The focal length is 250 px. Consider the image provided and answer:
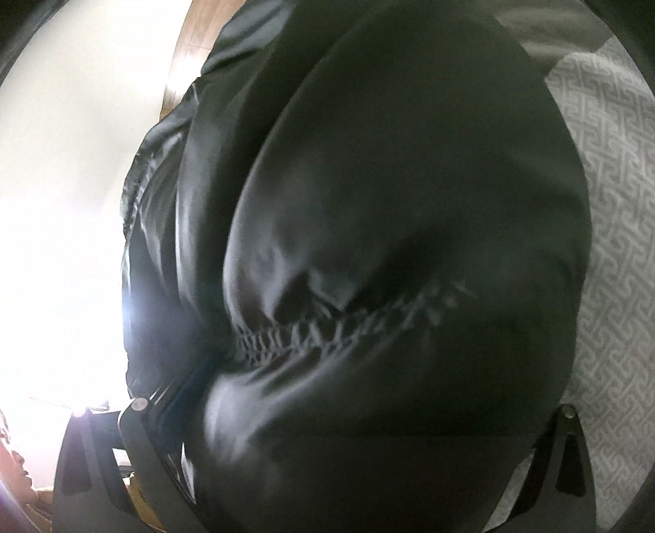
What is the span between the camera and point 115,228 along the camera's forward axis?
1.346 metres

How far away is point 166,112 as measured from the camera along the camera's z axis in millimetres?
1206
